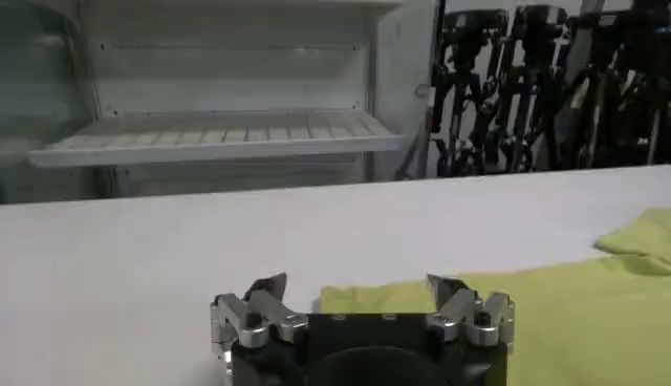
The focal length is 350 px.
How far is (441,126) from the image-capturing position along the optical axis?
1147 mm

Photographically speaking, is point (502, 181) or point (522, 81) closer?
point (502, 181)

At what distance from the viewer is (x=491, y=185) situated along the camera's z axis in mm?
488

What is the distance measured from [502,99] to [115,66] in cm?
121.7

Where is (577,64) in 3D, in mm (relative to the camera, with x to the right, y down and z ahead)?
(885, -489, 1262)

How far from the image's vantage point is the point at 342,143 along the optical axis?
89.7 cm

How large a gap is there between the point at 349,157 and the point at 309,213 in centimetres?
89.9

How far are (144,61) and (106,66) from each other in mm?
111

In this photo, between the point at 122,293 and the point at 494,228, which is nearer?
the point at 122,293

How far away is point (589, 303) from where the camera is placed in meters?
0.269

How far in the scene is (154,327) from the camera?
0.798ft

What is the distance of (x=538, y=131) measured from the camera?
4.359 ft

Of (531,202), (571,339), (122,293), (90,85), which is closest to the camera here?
(571,339)

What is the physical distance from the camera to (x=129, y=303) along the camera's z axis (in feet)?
0.868

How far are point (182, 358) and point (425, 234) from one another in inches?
9.77

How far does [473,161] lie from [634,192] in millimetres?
586

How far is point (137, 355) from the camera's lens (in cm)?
22.2

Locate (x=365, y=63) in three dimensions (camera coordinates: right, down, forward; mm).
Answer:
(99, -462, 1193)

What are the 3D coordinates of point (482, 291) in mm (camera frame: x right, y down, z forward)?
(119, 76, 282)

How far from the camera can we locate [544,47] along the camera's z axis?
109.1 centimetres

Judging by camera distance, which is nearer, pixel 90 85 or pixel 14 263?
pixel 14 263

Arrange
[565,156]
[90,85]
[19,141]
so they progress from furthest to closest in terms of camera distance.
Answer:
[565,156] > [90,85] > [19,141]

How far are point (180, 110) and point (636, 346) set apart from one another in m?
1.218
